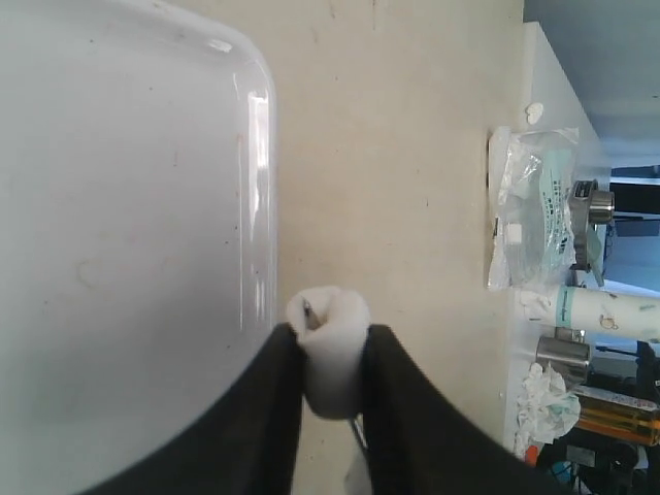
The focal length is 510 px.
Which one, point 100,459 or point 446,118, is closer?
point 100,459

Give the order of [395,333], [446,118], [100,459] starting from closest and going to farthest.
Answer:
1. [100,459]
2. [395,333]
3. [446,118]

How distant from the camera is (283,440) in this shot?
0.282 ft

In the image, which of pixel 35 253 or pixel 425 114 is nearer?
pixel 35 253

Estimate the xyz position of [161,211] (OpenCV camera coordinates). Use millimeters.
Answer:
(-69, -5, 209)

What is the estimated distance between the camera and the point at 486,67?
0.582 metres

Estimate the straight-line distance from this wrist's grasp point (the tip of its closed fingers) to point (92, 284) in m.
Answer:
0.110

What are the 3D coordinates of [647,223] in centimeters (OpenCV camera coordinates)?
(292.4, -0.8, 470.6)

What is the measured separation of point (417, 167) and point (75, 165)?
0.303 meters

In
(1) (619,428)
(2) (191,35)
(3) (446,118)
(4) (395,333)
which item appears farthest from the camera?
(1) (619,428)

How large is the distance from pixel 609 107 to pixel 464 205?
1100 millimetres

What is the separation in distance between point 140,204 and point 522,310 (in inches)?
28.06

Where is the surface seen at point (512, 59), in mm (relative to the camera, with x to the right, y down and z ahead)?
(243, -218, 678)

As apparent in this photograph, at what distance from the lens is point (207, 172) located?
229 millimetres

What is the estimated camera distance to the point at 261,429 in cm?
7.4

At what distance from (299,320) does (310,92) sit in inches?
8.28

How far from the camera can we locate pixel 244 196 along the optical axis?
0.249 metres

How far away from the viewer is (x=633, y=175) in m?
4.684

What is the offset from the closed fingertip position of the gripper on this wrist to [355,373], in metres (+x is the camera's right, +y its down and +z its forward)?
(0.004, -0.001, -0.015)

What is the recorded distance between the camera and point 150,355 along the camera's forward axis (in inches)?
8.20

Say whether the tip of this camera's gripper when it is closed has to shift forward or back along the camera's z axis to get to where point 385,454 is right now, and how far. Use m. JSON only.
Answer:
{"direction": "back", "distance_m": 0.036}

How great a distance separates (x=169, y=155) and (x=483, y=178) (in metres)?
0.457

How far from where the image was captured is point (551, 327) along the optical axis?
1.017 m

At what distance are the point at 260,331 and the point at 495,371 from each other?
0.512 m

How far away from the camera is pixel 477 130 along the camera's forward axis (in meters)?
0.571

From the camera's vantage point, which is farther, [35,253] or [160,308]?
[160,308]

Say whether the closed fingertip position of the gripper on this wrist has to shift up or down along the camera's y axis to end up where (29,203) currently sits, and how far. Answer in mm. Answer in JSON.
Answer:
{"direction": "up", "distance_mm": 39}
